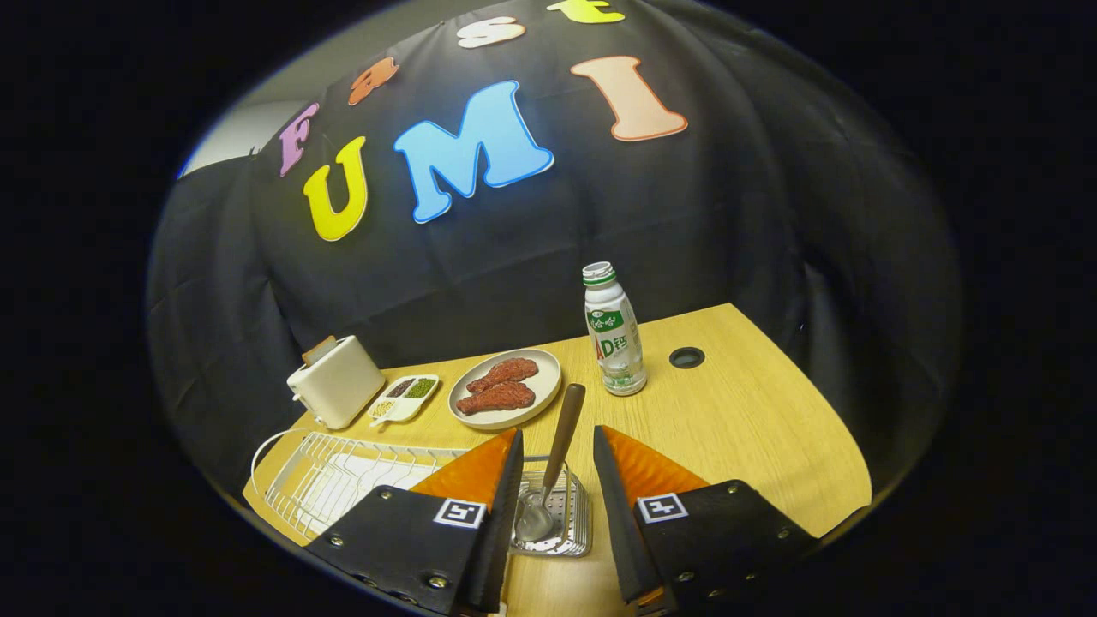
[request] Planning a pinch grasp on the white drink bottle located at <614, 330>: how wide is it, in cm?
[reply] 5.7 centimetres, roughly.
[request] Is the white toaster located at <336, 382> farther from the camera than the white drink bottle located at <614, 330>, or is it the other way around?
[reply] The white toaster is the more distant one.
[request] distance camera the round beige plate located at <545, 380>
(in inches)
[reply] Roughly 17.5 inches from the viewpoint.
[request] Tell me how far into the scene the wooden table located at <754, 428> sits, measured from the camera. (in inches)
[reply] I'd say 8.8 inches.
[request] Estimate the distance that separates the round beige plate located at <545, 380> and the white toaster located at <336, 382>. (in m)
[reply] Approximately 0.478 metres.
